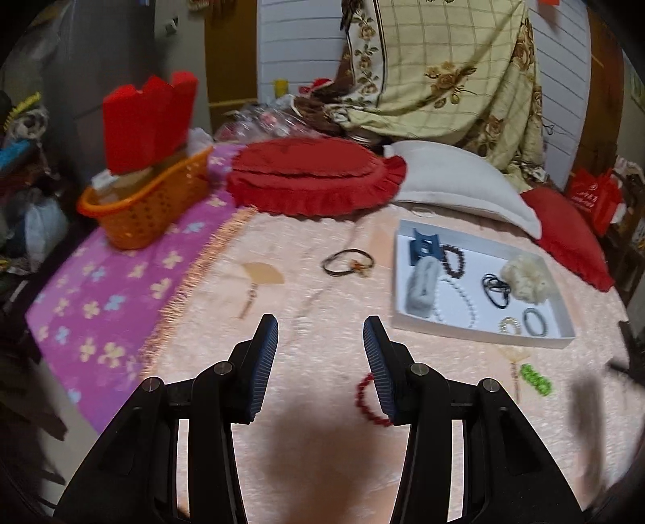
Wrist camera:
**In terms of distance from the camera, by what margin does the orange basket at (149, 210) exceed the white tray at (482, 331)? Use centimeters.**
11.8 cm

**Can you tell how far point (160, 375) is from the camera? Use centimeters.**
22.8 cm

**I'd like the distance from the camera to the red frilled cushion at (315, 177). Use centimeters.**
43.9 cm

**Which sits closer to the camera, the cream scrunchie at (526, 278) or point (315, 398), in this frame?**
point (315, 398)

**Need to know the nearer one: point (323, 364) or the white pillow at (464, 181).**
point (323, 364)

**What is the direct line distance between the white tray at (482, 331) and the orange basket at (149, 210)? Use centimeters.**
55.9 cm

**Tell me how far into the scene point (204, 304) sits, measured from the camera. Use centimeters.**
31.3 cm

